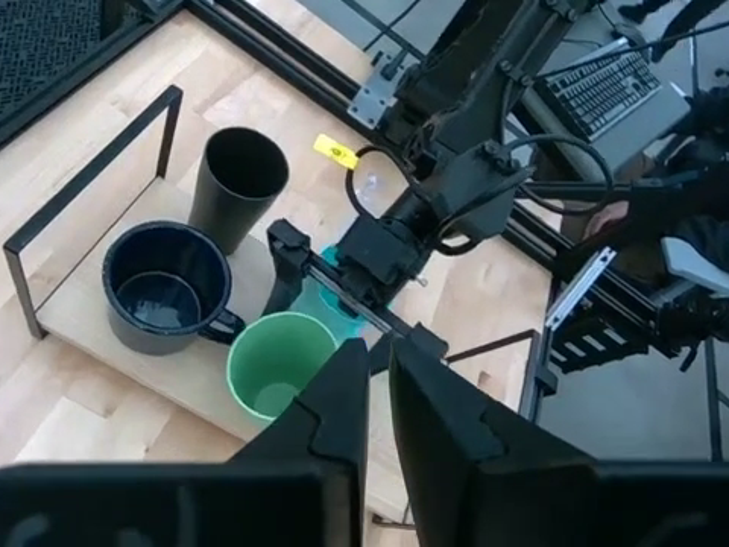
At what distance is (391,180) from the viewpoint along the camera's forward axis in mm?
763

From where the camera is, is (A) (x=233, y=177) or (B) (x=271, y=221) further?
(B) (x=271, y=221)

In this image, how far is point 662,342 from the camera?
2.989ft

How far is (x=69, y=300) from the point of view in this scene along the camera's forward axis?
0.429 m

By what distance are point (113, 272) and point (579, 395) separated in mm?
2065

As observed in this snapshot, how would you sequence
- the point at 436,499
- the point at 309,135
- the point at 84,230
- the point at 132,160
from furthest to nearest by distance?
the point at 309,135 → the point at 132,160 → the point at 84,230 → the point at 436,499

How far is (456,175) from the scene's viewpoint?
387mm

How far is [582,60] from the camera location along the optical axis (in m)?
1.047

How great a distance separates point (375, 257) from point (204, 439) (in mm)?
265

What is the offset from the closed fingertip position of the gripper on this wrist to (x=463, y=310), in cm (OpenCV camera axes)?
(14.0, 3.4, 61.5)

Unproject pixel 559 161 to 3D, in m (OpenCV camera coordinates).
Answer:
(0.362, -0.208, 0.939)

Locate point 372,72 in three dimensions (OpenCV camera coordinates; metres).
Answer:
(0.013, -0.343, 0.842)

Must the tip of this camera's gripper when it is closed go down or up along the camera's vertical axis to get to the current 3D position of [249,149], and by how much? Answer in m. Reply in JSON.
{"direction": "up", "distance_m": 0.137}

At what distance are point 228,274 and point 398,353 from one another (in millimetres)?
340

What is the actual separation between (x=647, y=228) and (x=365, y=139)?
436 millimetres

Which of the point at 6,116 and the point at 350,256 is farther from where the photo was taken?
the point at 6,116

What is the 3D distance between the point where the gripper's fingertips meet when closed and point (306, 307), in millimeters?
388

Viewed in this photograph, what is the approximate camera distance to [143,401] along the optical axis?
463mm

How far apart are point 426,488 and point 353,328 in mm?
408

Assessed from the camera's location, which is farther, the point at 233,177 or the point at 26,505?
the point at 233,177

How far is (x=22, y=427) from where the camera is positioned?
40.7 centimetres

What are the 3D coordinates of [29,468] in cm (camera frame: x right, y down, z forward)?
(-2.4, 1.4, 3.4)

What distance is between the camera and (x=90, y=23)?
2.988 feet

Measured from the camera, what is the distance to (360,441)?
0.216 feet

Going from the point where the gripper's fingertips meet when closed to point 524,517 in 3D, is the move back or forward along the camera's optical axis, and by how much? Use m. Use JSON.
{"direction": "back", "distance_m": 0.062}

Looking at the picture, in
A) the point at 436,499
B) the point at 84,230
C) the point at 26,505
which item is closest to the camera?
the point at 26,505

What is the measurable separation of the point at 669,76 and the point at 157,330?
137.8cm
